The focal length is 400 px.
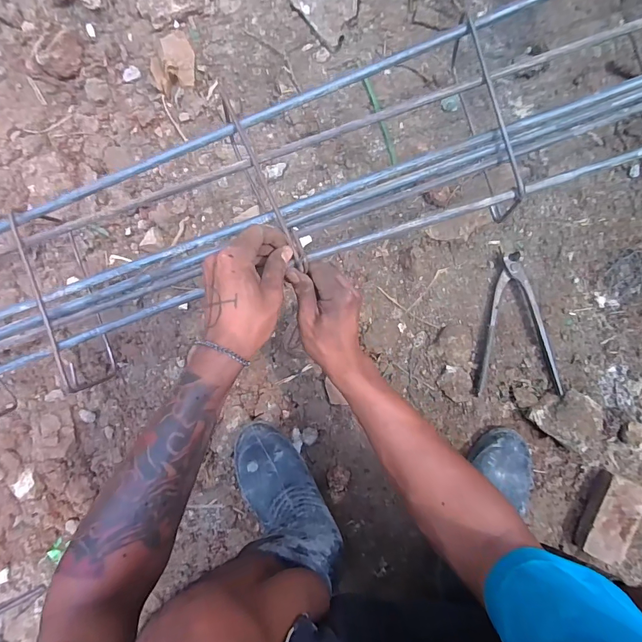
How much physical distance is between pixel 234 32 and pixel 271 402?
0.58 metres

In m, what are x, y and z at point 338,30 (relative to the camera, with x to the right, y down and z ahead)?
(0.028, -0.443, 0.621)

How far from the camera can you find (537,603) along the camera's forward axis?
0.872 ft

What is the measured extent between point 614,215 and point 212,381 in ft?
2.08

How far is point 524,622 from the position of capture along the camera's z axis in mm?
263

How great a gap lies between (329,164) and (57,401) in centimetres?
58.8

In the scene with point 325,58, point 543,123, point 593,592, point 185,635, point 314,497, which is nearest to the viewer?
point 185,635

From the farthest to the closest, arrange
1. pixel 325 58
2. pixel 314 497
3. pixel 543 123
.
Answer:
pixel 325 58, pixel 314 497, pixel 543 123

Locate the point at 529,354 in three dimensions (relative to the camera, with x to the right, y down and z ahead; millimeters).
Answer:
(313, 50, 590)

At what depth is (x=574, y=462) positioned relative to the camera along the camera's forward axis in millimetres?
596

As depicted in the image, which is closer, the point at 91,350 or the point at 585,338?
the point at 585,338

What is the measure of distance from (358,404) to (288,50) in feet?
1.83

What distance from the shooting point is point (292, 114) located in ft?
2.05

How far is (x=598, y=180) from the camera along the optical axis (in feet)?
1.96

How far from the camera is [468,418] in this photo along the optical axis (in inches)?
23.35

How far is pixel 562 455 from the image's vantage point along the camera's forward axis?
595mm

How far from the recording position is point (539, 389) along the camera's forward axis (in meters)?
0.58

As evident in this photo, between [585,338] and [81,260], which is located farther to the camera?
[81,260]

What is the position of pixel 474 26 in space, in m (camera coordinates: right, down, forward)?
(0.149, -0.284, 0.390)

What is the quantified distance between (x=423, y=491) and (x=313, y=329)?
0.18 meters

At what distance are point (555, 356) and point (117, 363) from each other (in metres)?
0.68

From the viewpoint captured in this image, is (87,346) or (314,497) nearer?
(314,497)

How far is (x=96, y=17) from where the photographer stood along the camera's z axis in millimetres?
690
